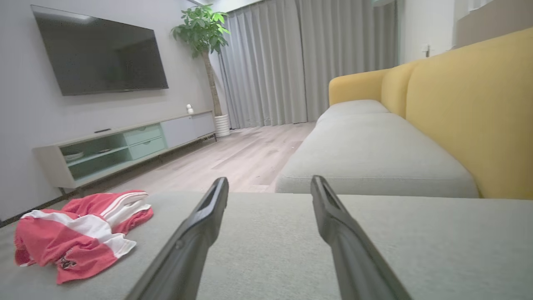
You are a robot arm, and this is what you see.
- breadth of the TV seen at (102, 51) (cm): 73.7
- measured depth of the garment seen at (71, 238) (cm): 35.2
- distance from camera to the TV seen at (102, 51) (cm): 199.9
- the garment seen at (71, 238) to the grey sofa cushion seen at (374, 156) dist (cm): 77.5
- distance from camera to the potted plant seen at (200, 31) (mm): 3001
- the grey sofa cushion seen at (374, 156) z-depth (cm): 65.5
